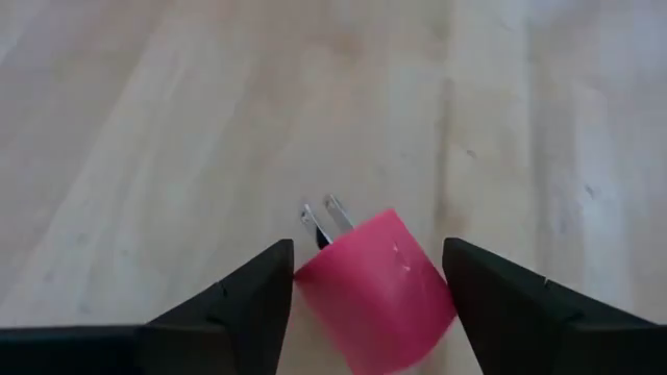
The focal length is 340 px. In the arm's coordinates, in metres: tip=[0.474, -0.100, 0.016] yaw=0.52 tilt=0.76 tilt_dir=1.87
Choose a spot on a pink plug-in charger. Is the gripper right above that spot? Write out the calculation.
Pink plug-in charger: at (376, 286)
Spot straight below the gripper: (367, 249)
Offset right in the picture ~ -0.002 m
Offset up in the picture ~ -0.013 m
Picture right, in the arm's axes = (cos(yaw), sin(yaw)) = (cos(0.52), sin(0.52)) = (0.868, 0.497)
Picture up, in the arm's axes = (-sin(yaw), cos(yaw)) = (-0.497, 0.868)
Move = offset right * picture right + offset up * picture up = -0.002 * (0.868, 0.497) + (-0.013) * (-0.497, 0.868) = (0.005, -0.012) m
New position = tip + move = (0.474, -0.100) + (0.005, -0.012) = (0.479, -0.112) m
Length of the move = sqrt(0.005**2 + (-0.012)**2) = 0.013 m
Lined up (within 0.02 m)? 0.013 < 0.02, so yes
